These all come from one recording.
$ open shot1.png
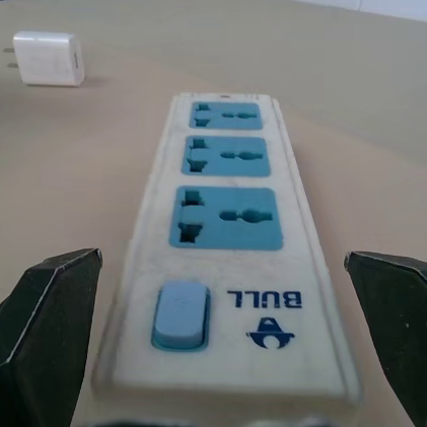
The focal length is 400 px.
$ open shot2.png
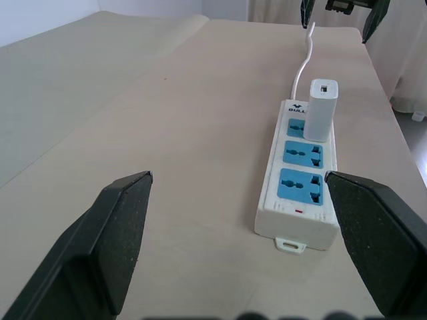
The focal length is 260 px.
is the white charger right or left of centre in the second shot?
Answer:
right
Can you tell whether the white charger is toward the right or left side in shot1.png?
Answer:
left
